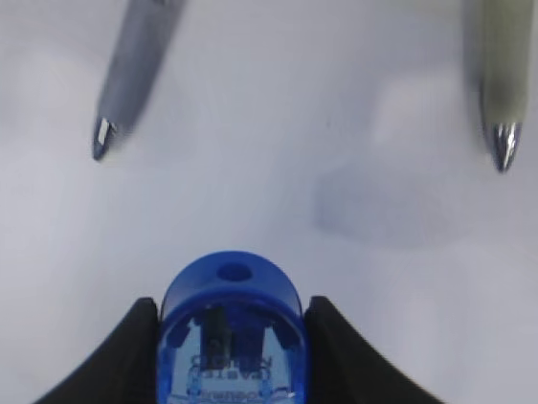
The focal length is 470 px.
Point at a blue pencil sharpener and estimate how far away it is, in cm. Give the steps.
Location: (232, 335)
Endpoints: (160, 336), (305, 336)
Apparent span = 305 − 160 = 145 px
Physical span ≈ 3.2 cm
Distance = focal length × physical span / apparent span = 470 × 3.2 / 145 = 10.4 cm
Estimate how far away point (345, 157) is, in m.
0.16
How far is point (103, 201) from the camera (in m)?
0.18
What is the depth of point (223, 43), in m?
0.14
